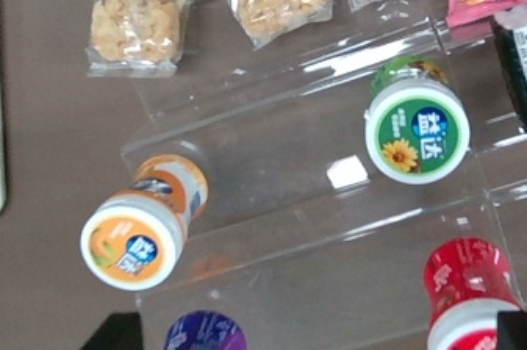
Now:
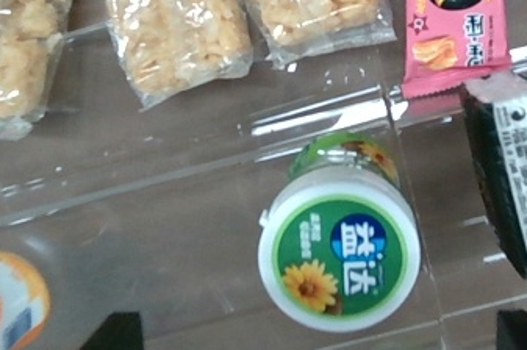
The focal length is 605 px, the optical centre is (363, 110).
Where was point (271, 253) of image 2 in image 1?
[374, 136]
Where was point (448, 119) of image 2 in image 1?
[482, 41]
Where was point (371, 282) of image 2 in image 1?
[438, 150]
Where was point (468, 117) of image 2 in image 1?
[496, 39]
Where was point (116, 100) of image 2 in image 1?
[227, 43]
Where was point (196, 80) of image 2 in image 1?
[293, 24]
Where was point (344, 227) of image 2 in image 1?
[420, 116]
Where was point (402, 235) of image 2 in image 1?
[457, 119]
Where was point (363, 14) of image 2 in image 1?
out of view
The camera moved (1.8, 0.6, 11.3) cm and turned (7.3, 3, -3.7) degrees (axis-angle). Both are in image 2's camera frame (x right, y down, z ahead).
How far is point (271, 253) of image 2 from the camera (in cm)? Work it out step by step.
In image 1: (374, 136)
Lens distortion: small
With the camera's turn undone = (374, 136) rotated by (-7.3, -3, 3.7) degrees = (338, 214)
Disparity in x = 338 − 271 = 67 px
Pixels from centre = 338 − 363 = -25 px
Depth = (focal length × move right − pixels from centre × move ahead) ÷ disparity = (605 × 1.8 − (-25) × 11.3) ÷ 67 = (1089 − (-282.5)) ÷ 67 = 1371.5 ÷ 67 = 20.5 cm
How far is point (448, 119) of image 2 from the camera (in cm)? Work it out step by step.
In image 1: (482, 41)
Lens distortion: small
With the camera's turn undone = (482, 41) rotated by (-7.3, -3, 3.7) degrees = (450, 125)
Disparity in y = 125 − 119 = 6 px, too small to triangulate
Estimated depth ≈ 35.9 cm
